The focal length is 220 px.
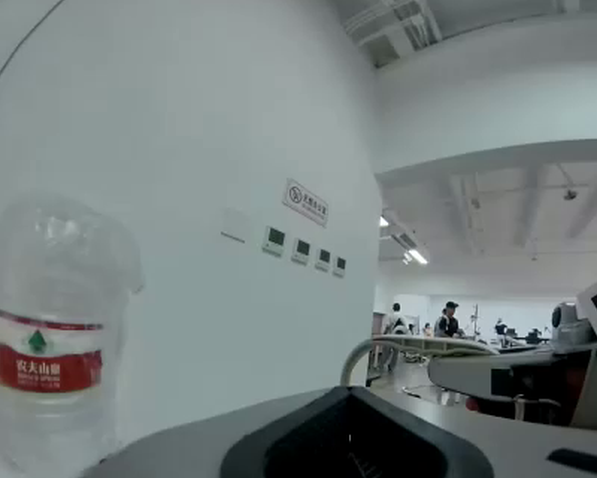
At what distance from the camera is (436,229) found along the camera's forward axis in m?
3.919

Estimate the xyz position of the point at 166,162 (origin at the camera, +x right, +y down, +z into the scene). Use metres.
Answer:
(-0.365, -0.217, 0.599)

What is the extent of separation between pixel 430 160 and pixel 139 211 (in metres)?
1.415

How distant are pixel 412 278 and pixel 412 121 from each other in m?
4.039

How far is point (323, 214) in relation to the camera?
102.8 cm

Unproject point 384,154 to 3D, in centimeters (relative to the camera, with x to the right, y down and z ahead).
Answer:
(57.1, -60.3, 147.2)

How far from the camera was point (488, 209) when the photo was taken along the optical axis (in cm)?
298.2

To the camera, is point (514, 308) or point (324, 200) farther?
point (514, 308)

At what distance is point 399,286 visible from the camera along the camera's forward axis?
15.107 feet

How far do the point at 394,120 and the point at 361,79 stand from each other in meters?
0.400

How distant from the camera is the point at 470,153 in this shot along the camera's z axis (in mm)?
1033

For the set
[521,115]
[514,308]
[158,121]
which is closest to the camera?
[158,121]

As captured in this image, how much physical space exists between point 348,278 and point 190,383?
826mm

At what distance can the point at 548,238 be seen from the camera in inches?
108.71

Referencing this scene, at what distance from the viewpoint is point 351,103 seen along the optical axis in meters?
1.349

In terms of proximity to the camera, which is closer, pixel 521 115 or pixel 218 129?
pixel 218 129

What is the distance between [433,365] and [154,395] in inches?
25.95

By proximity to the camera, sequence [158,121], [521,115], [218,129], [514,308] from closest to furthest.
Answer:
1. [158,121]
2. [218,129]
3. [521,115]
4. [514,308]

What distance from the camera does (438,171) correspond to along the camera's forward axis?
1.256 metres

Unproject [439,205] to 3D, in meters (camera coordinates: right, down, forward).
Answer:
(2.359, -0.652, 3.389)

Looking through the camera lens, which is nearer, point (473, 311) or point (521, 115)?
point (521, 115)

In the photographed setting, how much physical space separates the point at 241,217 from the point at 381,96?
170.4 centimetres

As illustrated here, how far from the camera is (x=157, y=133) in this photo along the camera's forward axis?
585mm
